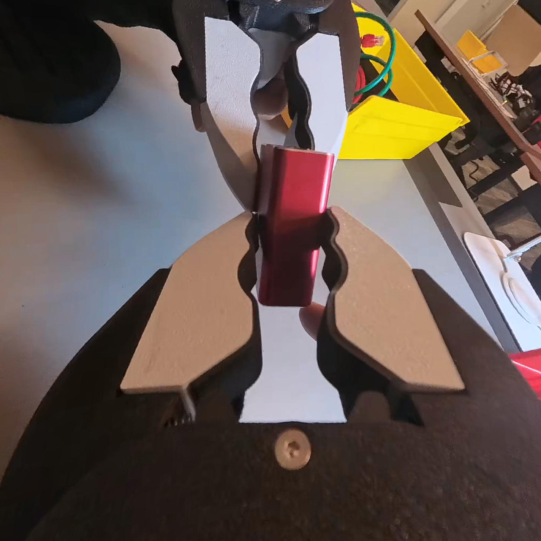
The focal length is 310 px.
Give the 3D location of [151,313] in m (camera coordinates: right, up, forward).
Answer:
(-0.030, -0.010, 0.083)

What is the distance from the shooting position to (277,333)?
0.742 ft

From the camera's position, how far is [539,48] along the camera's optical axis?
136.7 centimetres

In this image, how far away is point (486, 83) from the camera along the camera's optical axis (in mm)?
1612

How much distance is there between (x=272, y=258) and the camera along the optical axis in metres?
0.116

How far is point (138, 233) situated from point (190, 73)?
10.9 centimetres

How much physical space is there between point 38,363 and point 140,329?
11.2cm

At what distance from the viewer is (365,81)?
38.1 centimetres

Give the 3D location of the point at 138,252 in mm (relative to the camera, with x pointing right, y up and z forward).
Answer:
(-83, 14, 201)

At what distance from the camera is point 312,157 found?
0.105 meters

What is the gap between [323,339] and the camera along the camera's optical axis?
80 mm

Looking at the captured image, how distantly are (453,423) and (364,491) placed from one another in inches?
0.89

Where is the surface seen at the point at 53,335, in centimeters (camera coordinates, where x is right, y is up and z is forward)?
(-10.6, -3.0, 16.4)

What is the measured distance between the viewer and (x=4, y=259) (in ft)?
0.544

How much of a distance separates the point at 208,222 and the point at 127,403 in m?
0.183

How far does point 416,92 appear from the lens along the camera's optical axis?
46.0 centimetres

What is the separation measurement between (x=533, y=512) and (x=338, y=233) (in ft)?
0.260

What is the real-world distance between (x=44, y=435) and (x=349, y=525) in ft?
0.176
